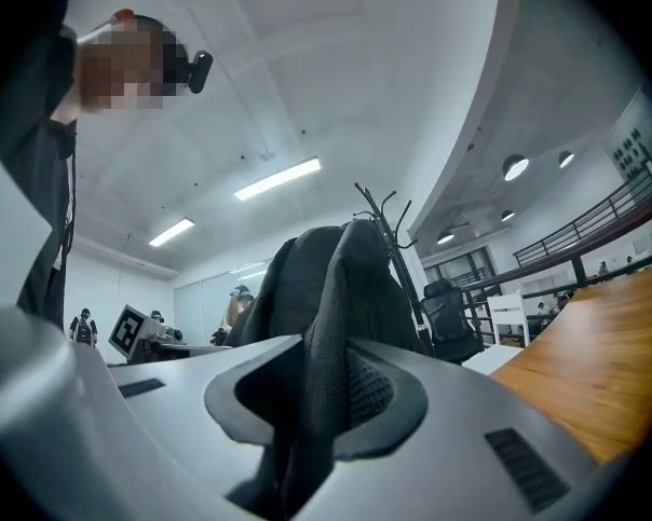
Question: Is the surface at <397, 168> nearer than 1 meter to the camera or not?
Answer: no

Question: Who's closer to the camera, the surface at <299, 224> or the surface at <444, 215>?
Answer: the surface at <299, 224>

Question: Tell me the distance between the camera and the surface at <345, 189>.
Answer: approx. 3.07 meters

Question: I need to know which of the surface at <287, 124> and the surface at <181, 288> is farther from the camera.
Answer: the surface at <181, 288>

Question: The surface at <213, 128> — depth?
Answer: approx. 1.67 meters

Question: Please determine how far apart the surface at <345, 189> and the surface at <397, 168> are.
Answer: approx. 1.05 meters

